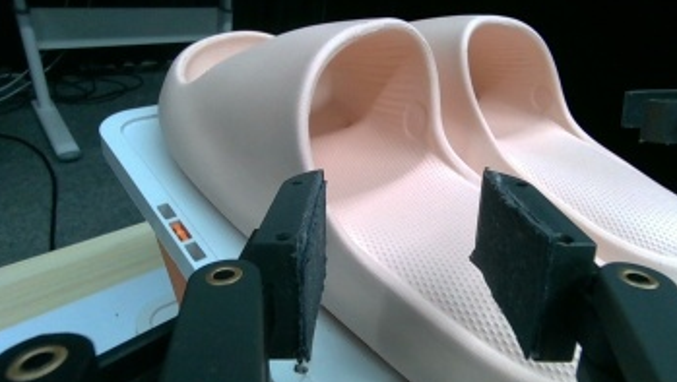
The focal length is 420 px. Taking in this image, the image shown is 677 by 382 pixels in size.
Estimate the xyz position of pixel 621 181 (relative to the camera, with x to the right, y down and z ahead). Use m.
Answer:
(0.135, -0.005, 0.191)

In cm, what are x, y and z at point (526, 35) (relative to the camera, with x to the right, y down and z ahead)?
(10.4, -8.6, 22.3)

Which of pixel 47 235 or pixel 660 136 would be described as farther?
pixel 47 235

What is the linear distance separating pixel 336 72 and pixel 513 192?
155 millimetres

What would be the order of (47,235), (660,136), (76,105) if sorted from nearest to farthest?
(660,136), (47,235), (76,105)

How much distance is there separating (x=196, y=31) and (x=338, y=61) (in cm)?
191.7

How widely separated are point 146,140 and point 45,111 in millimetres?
1771

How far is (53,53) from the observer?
1785 millimetres

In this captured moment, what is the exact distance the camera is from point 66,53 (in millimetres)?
1889

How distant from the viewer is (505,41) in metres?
0.228

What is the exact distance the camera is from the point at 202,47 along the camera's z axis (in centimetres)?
22.6

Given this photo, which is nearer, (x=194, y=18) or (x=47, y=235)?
(x=47, y=235)

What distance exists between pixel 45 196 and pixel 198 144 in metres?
1.457

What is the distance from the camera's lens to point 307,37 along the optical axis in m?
0.160

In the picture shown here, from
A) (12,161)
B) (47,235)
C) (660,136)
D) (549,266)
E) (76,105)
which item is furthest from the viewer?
(76,105)

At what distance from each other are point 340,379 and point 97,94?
2.094 m

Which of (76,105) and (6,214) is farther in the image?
(76,105)

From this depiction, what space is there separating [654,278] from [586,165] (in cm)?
16.1

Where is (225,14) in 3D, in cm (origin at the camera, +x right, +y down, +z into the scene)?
(-49.9, -78.9, 188.6)

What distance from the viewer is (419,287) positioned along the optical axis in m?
0.127

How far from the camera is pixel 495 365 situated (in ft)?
0.366

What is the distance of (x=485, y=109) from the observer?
26.2 centimetres

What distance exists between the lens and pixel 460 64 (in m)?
0.195
